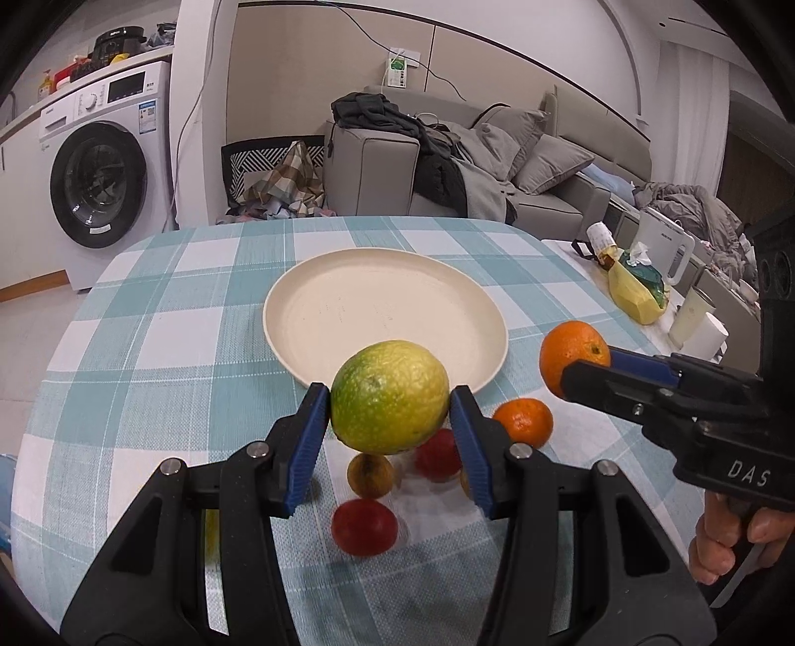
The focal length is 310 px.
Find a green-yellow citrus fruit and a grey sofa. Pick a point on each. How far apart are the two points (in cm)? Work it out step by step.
Green-yellow citrus fruit: pixel (390, 398), depth ≈ 10.4 cm
Grey sofa: pixel (545, 217), depth ≈ 119.2 cm
Gap across the image ≈ 83.3 cm
Depth gap = 119.2 − 10.4 = 108.8 cm
Distance = √(gap across the image² + depth gap²) = √(83.3² + 108.8²) = 137.0 cm
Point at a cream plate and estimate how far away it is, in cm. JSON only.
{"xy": [387, 308], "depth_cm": 27.6}
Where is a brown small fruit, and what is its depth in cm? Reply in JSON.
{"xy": [369, 474], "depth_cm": 13.8}
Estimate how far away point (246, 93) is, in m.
1.081
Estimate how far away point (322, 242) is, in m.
0.375
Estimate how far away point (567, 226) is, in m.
1.272
